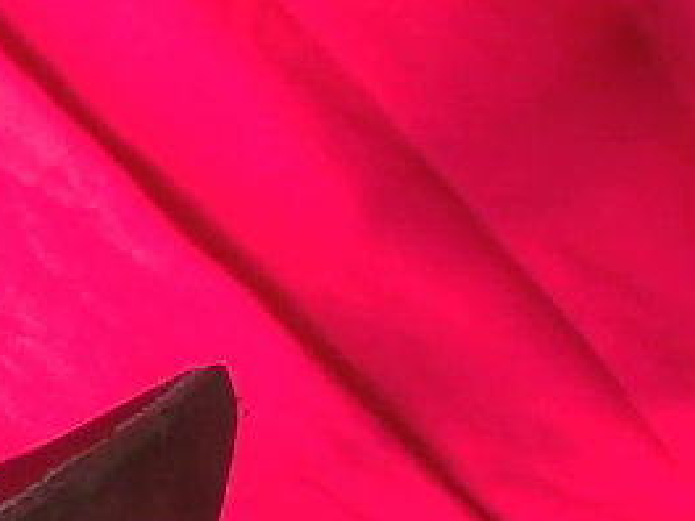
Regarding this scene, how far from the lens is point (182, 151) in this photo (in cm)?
19.1

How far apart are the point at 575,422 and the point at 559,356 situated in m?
0.014

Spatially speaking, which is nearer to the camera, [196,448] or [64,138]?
[196,448]

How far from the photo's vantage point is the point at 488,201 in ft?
0.597

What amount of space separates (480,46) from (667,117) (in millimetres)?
34

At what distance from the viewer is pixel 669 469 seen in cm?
19.6

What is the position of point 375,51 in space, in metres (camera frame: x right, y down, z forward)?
(0.005, -0.035, 0.178)

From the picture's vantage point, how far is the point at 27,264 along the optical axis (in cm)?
20.4

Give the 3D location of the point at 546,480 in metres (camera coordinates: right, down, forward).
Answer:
(0.039, 0.044, 0.201)

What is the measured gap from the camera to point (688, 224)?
0.178 metres

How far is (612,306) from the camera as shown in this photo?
0.185 metres

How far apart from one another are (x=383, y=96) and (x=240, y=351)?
56mm

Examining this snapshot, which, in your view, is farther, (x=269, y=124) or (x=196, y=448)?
(x=269, y=124)

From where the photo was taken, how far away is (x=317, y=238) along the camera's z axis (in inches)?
7.56

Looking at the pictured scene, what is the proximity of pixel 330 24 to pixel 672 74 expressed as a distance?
59 mm

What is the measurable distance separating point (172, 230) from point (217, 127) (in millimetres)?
22

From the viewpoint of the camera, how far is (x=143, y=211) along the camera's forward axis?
19.6 centimetres

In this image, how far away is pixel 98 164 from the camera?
195 mm

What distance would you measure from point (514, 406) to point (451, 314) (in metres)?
0.023

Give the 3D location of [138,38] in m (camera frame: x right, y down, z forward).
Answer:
(-0.035, -0.038, 0.186)
